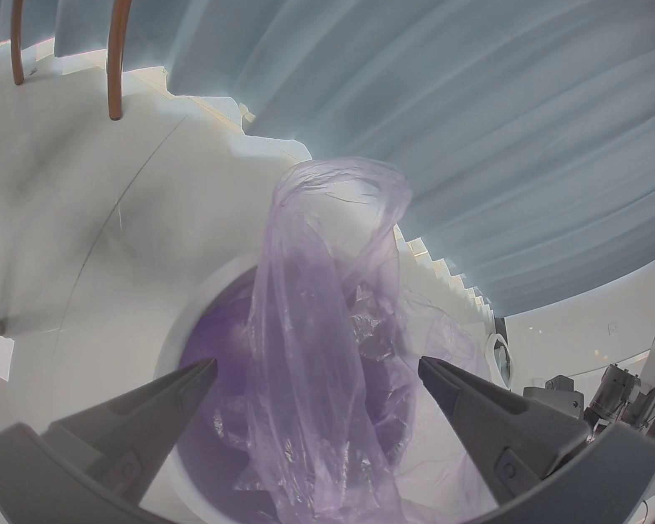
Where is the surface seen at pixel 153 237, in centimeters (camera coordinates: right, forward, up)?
(-27.8, 28.3, 3.7)

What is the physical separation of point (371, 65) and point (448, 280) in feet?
3.112

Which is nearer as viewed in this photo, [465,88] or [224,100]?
[465,88]

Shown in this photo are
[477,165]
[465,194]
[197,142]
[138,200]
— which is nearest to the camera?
[138,200]

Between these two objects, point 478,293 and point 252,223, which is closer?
point 252,223

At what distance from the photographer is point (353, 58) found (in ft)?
1.098

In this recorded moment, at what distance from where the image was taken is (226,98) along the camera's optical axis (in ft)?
1.378

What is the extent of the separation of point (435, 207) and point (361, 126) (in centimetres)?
35.2

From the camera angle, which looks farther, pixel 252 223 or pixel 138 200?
pixel 252 223

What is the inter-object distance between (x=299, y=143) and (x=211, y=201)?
27.7 cm

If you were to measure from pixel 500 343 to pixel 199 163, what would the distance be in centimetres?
197.4

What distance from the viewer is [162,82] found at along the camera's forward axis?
1.122ft

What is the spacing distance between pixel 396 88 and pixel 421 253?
660mm

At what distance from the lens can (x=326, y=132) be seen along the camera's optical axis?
0.454 meters

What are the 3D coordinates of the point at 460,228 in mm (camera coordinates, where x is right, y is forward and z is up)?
(467, 692, 115)

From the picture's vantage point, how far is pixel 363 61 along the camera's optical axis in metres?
0.337

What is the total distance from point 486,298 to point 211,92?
1.654 meters

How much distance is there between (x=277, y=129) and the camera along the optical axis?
0.465 m

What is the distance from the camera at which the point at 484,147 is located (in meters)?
0.409

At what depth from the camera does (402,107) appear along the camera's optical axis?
0.352 m

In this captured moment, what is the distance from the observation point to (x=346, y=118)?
413mm

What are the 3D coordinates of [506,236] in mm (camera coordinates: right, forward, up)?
(667, 672, 91)

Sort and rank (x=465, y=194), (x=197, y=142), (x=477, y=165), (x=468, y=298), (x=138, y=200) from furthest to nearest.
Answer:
1. (x=468, y=298)
2. (x=465, y=194)
3. (x=477, y=165)
4. (x=197, y=142)
5. (x=138, y=200)
